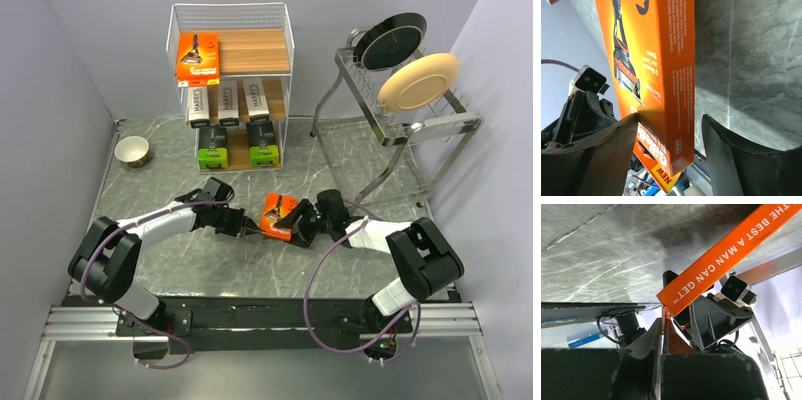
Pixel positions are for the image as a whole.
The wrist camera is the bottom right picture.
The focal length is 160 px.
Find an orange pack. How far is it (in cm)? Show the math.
Location: (720, 257)
Edge pixels: (719, 240), (738, 262)
Span in the image = √((738 - 719)² + (262 - 240)²) = 29 px
True span ≈ 2.6 cm
Depth = focal length · true span / span in the image = 160 · 2.6 / 29 = 14.3 cm
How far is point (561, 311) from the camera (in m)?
0.286
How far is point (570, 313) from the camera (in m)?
0.314
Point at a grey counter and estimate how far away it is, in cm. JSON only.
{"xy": [602, 253], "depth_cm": 15.9}
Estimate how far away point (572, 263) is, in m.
0.157
